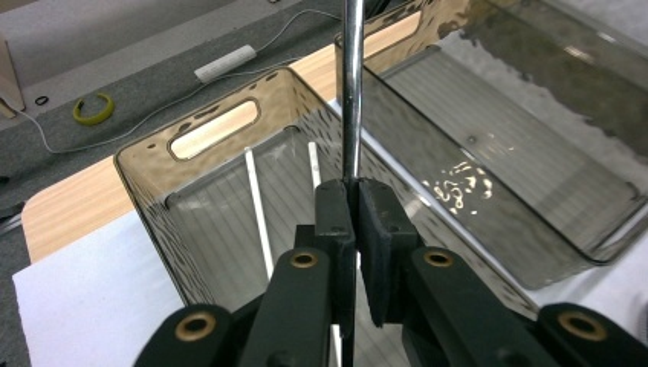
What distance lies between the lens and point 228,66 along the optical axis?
4.428 ft

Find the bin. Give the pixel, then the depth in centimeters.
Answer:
(144,162), 26.6 centimeters

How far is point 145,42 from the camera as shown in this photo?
1.490 m

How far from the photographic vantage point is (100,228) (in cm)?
29.4

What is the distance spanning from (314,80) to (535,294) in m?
0.309

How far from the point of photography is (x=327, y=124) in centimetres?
27.3

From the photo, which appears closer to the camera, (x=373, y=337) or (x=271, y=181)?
(x=373, y=337)

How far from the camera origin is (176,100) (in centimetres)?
128.9

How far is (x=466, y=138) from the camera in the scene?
1.071ft

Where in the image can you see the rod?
[352,84]

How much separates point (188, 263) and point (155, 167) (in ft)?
0.290

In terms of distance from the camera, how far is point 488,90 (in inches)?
14.05

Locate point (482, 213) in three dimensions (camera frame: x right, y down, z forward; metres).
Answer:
(0.119, 0.022, 0.248)

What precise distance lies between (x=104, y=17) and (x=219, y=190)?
1.814m

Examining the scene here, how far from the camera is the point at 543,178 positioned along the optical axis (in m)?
0.301

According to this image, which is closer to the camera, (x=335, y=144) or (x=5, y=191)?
(x=335, y=144)

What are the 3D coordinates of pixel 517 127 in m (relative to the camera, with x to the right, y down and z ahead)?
(0.194, -0.057, 0.331)

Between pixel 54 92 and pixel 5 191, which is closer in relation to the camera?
pixel 5 191

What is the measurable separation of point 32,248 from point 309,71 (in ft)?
1.116
